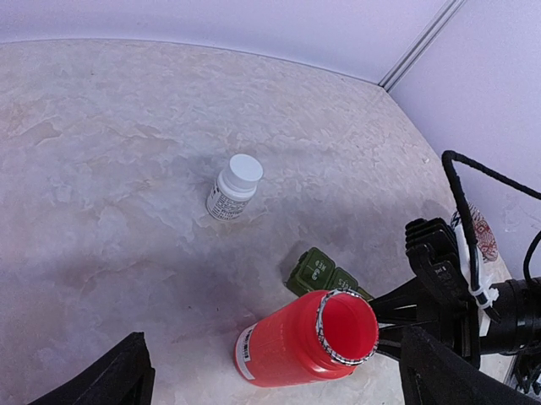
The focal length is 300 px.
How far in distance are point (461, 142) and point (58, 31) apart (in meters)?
0.893

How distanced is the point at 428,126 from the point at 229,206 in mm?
715

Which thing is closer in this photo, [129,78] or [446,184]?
[129,78]

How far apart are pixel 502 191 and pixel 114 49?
2.815ft

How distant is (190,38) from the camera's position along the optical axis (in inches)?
17.58

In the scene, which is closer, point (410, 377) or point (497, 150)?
point (410, 377)

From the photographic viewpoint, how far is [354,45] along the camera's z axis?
620mm

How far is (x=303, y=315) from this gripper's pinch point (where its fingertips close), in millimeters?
50

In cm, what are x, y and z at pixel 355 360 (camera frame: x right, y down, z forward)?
(4.1, 7.7, 12.8)

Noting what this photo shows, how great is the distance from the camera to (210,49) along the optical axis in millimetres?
442

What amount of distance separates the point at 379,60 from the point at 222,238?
0.692 metres

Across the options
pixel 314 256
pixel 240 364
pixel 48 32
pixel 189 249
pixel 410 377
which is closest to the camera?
pixel 410 377

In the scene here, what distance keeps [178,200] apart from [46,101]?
0.622 feet

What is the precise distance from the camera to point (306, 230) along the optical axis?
1.013ft

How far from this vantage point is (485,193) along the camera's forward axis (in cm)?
62.9

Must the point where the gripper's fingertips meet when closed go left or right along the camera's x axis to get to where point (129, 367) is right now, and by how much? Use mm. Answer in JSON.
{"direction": "left", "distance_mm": 47}

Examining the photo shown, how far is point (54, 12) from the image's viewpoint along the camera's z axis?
0.924 feet

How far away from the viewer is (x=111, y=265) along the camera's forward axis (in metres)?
0.197

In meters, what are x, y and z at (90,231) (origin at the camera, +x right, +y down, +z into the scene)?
(-0.140, 0.022, 0.203)

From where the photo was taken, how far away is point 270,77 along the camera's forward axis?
0.470 meters

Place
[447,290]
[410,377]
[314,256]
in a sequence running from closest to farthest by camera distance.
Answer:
[410,377] → [447,290] → [314,256]

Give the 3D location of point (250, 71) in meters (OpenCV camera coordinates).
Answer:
(-0.034, -0.215, 0.454)

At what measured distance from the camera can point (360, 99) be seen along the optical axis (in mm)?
607

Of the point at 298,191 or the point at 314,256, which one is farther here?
the point at 298,191

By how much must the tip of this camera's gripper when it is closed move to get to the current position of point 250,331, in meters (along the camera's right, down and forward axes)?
(-0.015, 0.034, 0.091)

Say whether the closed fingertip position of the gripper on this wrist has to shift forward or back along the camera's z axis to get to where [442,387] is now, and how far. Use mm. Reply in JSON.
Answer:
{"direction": "back", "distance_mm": 31}

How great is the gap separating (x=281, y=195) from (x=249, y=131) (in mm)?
96
